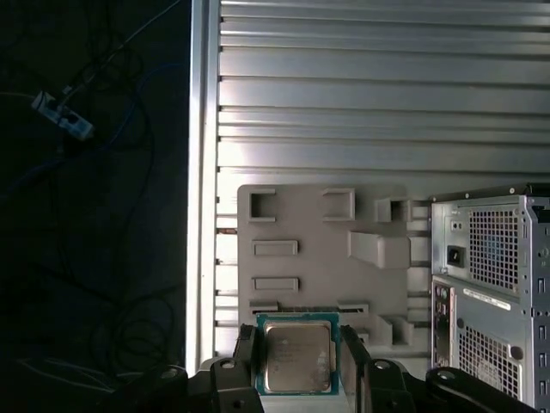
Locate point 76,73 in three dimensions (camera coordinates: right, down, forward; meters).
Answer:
(-0.752, -0.533, 1.289)

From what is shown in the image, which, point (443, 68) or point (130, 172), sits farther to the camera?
point (130, 172)

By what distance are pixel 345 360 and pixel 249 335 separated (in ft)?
0.13

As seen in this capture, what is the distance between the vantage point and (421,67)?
452mm

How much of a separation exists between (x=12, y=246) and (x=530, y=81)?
157.9cm

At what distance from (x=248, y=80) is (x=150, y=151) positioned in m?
0.95

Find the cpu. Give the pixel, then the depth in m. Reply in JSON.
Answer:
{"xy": [297, 361], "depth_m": 0.148}

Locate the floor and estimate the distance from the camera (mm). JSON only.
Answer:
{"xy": [86, 258], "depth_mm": 1270}

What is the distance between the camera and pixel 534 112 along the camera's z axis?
452mm

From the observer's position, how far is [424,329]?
17.48 inches

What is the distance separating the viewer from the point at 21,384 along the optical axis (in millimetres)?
1273

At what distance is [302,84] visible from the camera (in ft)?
1.48

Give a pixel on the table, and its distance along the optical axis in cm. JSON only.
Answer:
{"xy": [369, 86], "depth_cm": 45.1}

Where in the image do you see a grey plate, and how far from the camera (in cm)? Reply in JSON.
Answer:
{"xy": [309, 224], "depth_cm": 43.8}

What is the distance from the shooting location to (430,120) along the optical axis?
1.479ft

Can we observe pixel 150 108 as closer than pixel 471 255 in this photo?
No

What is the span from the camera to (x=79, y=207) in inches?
50.10

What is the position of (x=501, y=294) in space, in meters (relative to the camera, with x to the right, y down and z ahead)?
(0.214, 0.077, 0.316)

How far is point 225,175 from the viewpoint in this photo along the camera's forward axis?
0.45 meters

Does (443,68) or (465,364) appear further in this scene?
(443,68)

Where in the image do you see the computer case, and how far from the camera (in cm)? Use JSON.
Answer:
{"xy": [489, 275], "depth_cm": 34.6}

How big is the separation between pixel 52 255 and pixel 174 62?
0.86m
